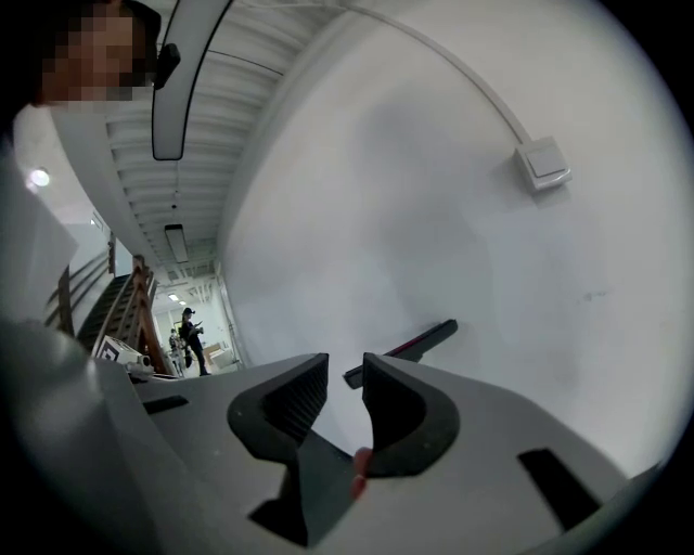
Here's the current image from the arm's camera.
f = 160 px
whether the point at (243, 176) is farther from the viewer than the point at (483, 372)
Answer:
Yes
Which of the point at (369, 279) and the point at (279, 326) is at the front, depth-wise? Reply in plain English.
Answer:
That would be the point at (369, 279).
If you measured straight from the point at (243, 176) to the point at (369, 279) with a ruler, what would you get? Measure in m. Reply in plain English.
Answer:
It comes to 1.428m.
